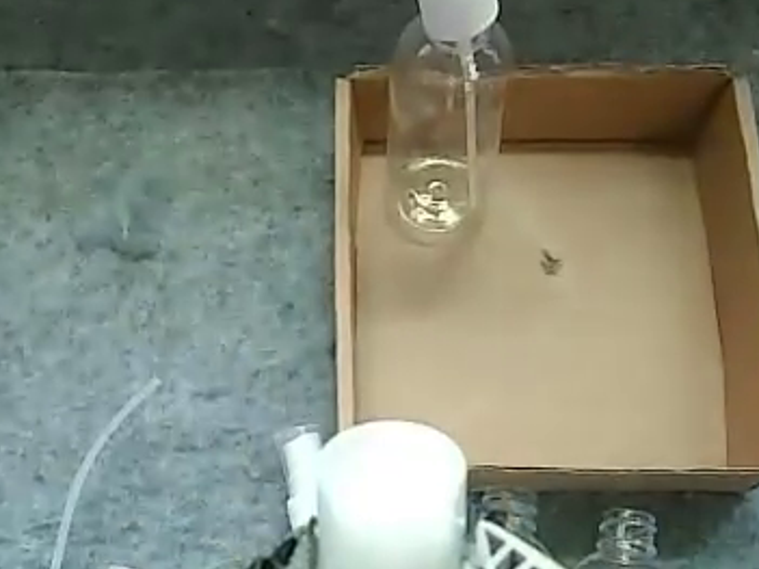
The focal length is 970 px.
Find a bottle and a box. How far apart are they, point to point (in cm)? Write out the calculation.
Bottle: pixel (453, 65), depth ≈ 30.5 cm
Box: pixel (602, 342), depth ≈ 37.9 cm
Difference across the image ≈ 10.4 cm
Depth difference = 37.9 - 30.5 = 7.4 cm
Total distance = √(difference across the image² + depth difference²) = √(10.4² + 7.4²) = 12.8 cm
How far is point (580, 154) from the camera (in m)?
0.405
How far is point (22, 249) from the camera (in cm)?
39.4
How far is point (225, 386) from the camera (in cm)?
37.5
